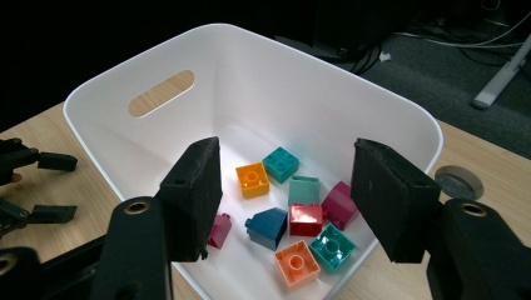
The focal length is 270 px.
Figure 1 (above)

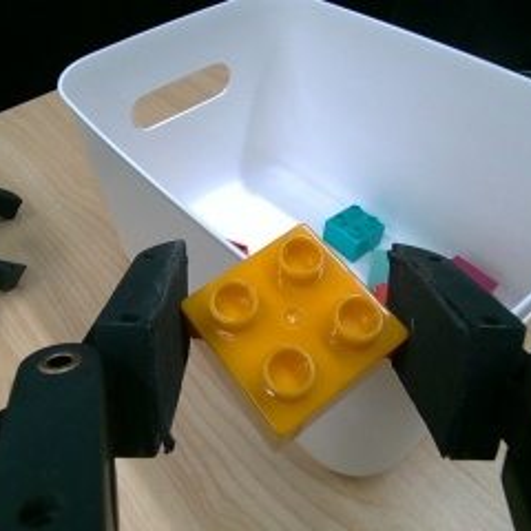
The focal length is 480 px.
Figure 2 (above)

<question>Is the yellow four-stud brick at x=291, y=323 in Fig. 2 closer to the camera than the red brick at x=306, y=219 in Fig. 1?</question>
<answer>yes</answer>
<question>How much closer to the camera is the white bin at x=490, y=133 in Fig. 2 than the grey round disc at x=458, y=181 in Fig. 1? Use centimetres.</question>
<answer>6.0 cm</answer>
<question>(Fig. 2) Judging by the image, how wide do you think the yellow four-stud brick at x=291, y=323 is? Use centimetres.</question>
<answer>3.2 cm</answer>
